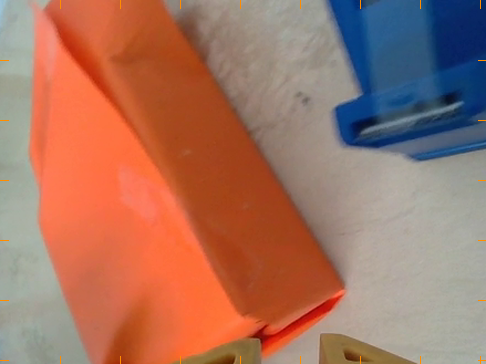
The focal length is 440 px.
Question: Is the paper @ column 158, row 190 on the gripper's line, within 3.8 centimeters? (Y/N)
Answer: N

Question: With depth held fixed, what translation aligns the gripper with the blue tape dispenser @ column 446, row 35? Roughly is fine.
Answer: right by 4 centimeters, then up by 6 centimeters

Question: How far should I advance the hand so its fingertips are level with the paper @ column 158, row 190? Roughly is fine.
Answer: 11 centimeters

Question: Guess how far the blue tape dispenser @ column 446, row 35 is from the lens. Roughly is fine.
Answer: 12 centimeters

